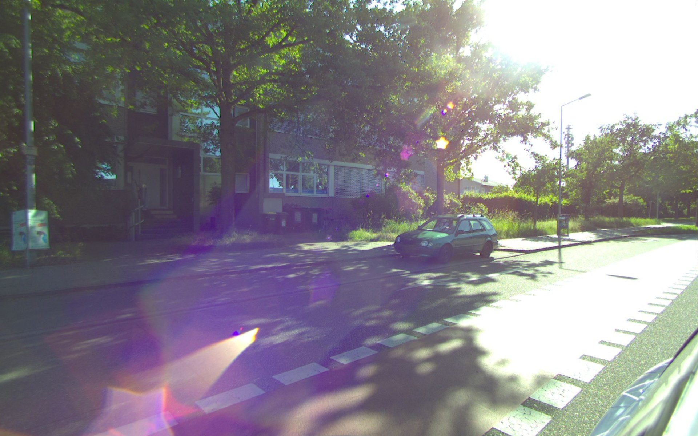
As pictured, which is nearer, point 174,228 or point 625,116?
point 174,228

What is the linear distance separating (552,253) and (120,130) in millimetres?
19139

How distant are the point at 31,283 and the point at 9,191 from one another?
458 cm

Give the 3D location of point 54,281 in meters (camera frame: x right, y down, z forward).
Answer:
(-5.41, 1.21, 6.73)

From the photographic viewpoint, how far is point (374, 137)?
41.7 ft

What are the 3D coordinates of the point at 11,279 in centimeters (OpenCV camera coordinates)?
(-614, 117, 666)

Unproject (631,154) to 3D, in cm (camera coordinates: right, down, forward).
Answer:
(3229, -640, 4058)

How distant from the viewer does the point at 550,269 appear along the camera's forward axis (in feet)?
31.4

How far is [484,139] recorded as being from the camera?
1987 cm

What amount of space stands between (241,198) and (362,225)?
652 cm

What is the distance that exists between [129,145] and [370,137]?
1001 cm

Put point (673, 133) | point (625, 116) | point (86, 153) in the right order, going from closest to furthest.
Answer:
point (86, 153)
point (673, 133)
point (625, 116)

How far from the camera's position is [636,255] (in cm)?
1253

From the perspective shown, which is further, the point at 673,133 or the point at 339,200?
the point at 673,133

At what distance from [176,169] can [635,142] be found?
151 ft

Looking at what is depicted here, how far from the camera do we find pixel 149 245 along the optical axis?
12.1 meters

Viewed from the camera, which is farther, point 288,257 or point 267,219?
point 267,219

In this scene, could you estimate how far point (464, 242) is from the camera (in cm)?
1127

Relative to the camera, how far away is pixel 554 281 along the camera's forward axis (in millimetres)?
7953

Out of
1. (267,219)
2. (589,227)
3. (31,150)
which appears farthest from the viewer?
(589,227)

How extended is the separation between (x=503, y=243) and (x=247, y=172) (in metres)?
14.4

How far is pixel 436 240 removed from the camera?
10.5 meters

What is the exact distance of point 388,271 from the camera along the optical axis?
911cm
